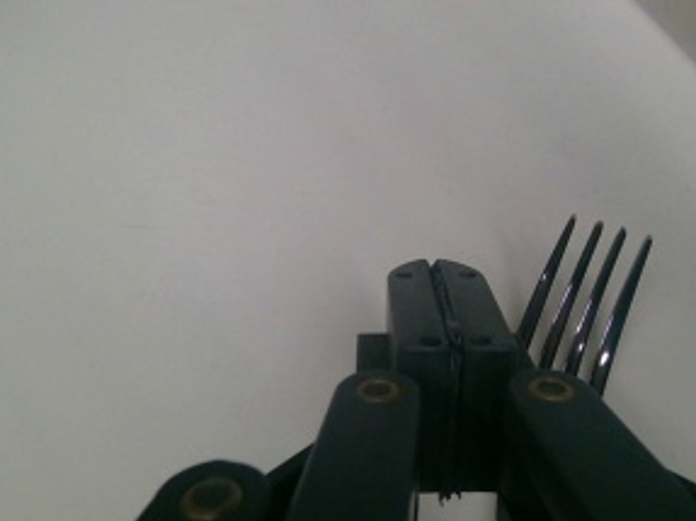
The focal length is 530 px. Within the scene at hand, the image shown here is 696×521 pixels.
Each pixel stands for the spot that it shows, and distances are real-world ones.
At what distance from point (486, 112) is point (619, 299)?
2.38 inches

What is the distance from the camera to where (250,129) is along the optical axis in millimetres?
155

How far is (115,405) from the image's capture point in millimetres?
146

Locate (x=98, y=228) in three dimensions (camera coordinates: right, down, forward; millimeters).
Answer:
(-72, -9, 157)

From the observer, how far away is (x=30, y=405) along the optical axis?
15.0cm

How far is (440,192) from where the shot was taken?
14.1 centimetres

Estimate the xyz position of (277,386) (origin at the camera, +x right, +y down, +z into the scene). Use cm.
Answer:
(-1.8, 3.3, 13.9)

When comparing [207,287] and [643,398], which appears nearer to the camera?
[643,398]

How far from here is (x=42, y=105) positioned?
16.9cm

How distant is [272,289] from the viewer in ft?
0.473

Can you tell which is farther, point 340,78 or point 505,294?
point 340,78

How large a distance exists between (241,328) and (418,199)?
0.059 m

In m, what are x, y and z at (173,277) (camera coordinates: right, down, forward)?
(-0.048, 0.005, 0.150)

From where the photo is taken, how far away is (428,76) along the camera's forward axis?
0.485 ft

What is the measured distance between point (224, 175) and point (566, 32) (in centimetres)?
10.4

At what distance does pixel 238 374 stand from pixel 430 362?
0.080 m

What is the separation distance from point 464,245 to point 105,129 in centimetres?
11.2

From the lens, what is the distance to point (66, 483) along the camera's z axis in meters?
0.144

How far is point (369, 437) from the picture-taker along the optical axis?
61 mm

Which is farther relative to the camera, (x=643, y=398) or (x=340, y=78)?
(x=340, y=78)
